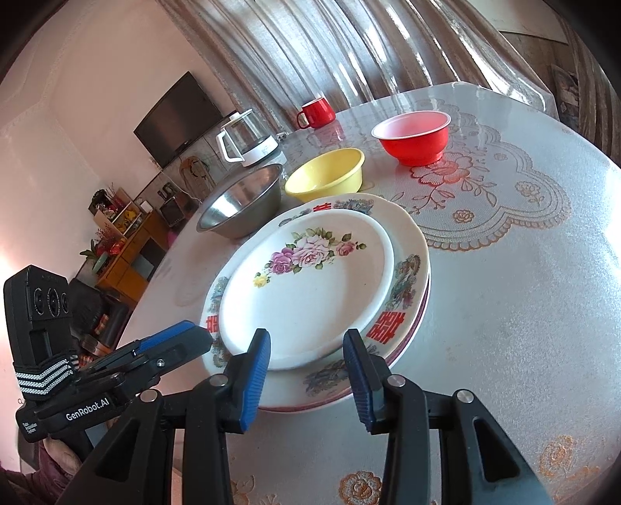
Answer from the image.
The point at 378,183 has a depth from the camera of 289 millimeters.
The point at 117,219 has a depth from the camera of 2361 millimeters.
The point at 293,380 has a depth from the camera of 130 millimeters.
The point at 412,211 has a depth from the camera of 225 millimeters.
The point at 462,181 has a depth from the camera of 214 millimeters.
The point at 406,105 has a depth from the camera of 478 millimeters.
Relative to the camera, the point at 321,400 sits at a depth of 109 millimeters.
